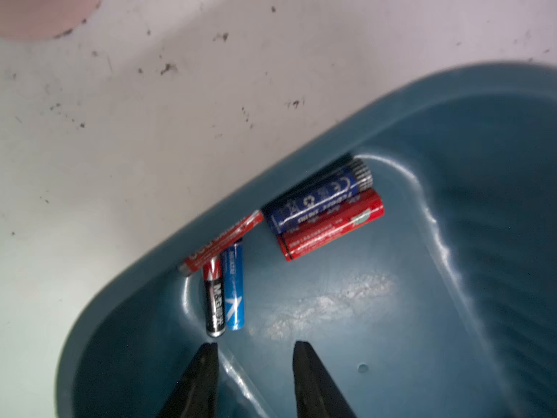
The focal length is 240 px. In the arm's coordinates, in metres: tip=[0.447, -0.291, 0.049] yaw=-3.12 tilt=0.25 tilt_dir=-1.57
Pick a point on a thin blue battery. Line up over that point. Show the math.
Thin blue battery: at (233, 264)
Spot straight below the gripper: (258, 301)
Error right in the image ≈ -0.013 m
Error up in the image ≈ 0.021 m
Image right, in the arm's axes = (cos(yaw), sin(yaw)) = (cos(-3.12), sin(-3.12)) = (-1.000, -0.022)
Image up, in the arm's axes = (-sin(yaw), cos(yaw)) = (0.022, -1.000)
Move = error right × image right + error up × image up = -0.013 × (-1.000, -0.022) + 0.021 × (0.022, -1.000) = (0.013, -0.021) m
Goal = tip + move = (0.447, -0.291) + (0.013, -0.021) = (0.460, -0.312) m
Length of the move = √(0.013² + (-0.021)²) = 0.025 m
Lined up before the move (within 0.02 m)? 0.025 ≥ 0.02, so no
